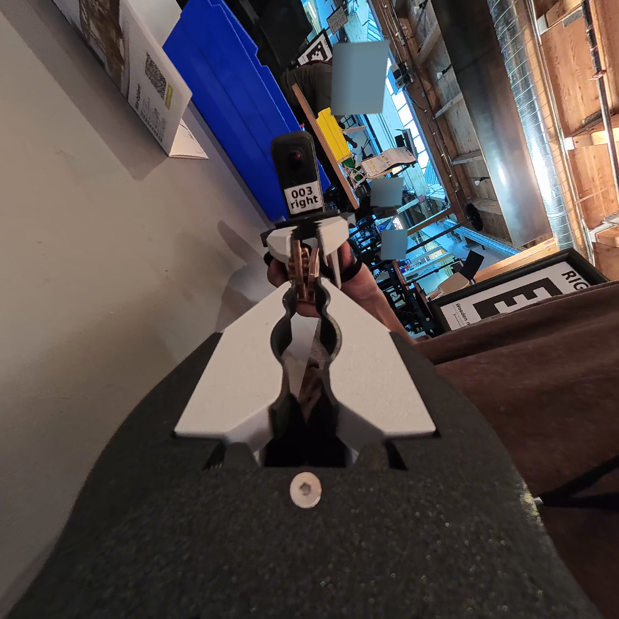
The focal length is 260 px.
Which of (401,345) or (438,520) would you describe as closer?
(438,520)

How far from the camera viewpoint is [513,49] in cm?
260.3

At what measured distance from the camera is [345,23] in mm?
4737

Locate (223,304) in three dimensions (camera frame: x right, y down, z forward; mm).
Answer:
(-79, -5, 241)

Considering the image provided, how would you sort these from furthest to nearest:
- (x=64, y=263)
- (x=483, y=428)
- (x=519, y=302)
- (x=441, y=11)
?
(x=441, y=11) > (x=519, y=302) > (x=64, y=263) > (x=483, y=428)

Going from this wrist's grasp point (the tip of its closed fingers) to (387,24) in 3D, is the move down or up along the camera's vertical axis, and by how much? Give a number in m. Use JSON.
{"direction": "up", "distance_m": 5.468}

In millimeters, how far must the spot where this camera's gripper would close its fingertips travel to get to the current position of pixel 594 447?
255

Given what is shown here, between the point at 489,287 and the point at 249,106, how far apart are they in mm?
616

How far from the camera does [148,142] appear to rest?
0.249 metres

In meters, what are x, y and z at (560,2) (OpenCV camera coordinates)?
(2.300, -2.814, 2.377)

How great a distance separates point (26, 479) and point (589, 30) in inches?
155.38

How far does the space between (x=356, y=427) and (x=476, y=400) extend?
256 millimetres

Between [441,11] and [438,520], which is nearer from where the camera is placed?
[438,520]

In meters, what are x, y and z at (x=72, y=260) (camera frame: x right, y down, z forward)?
(-0.132, -0.027, 0.145)

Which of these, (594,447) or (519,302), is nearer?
(594,447)

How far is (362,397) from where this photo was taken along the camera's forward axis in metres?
0.072

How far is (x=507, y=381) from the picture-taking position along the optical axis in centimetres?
26.4

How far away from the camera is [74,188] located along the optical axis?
0.538 ft

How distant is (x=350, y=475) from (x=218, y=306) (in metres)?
0.205

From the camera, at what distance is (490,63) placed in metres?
3.056

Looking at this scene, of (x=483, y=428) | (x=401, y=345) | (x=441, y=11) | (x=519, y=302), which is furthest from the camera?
(x=441, y=11)

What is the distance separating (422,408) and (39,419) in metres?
0.148

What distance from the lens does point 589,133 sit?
2704 millimetres

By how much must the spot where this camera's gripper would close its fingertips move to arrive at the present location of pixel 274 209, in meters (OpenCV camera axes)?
(-0.058, -0.152, 0.278)

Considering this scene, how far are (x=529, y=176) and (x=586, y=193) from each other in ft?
2.261

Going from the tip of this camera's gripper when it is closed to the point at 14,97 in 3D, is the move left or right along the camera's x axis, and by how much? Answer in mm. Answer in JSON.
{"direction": "left", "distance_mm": 177}

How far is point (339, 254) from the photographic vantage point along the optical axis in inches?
9.63
